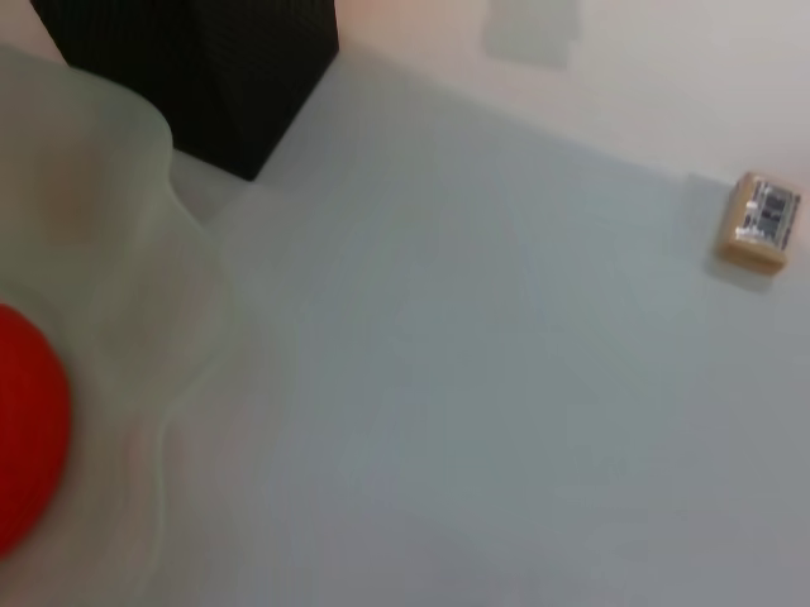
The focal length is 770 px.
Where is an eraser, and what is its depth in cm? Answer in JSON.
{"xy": [761, 221], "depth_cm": 27.8}
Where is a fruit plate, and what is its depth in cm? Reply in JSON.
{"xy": [113, 254], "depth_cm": 27.3}
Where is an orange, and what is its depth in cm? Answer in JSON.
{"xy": [25, 429], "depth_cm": 23.5}
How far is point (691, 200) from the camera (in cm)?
29.3
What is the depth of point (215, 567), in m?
0.243
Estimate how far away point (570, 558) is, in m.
0.243
